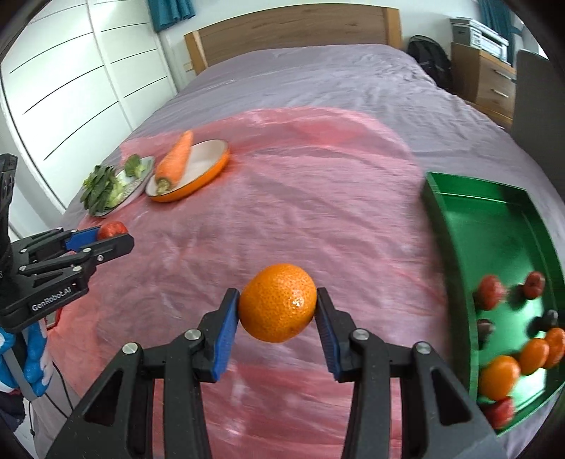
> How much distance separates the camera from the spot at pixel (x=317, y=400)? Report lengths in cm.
~11.8 centimetres
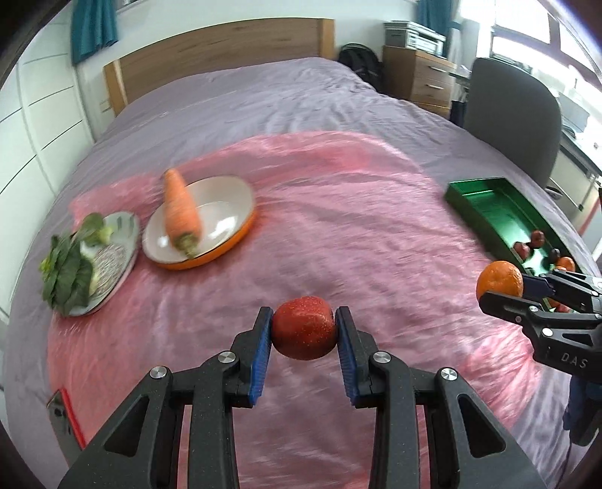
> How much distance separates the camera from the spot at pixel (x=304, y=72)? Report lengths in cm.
~93.3 centimetres
